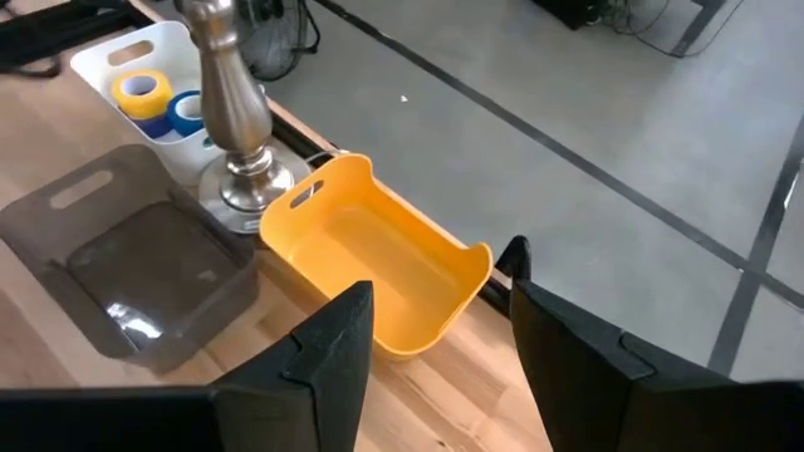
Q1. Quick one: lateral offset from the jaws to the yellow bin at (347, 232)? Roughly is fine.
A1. Left 0.08 metres.

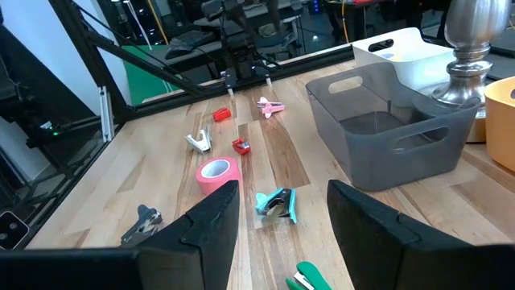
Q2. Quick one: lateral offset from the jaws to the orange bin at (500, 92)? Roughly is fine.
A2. Right 0.24 metres.

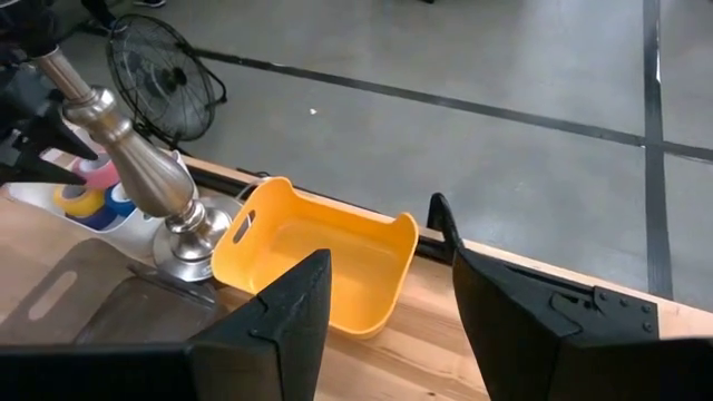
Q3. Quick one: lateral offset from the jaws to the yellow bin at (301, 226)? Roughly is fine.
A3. Left 0.10 metres.

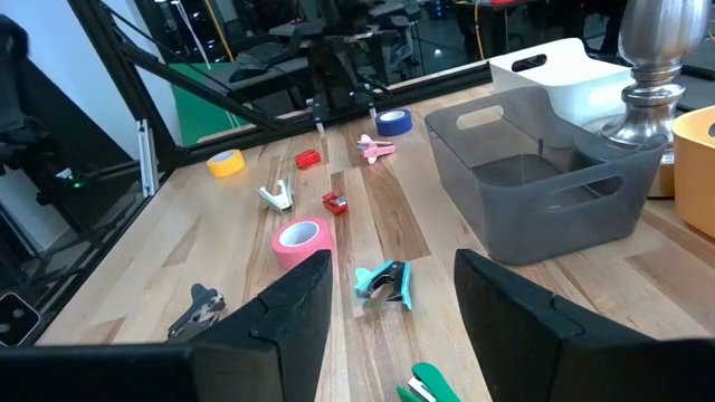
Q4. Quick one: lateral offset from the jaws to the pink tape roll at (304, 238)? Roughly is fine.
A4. Left 0.08 metres.

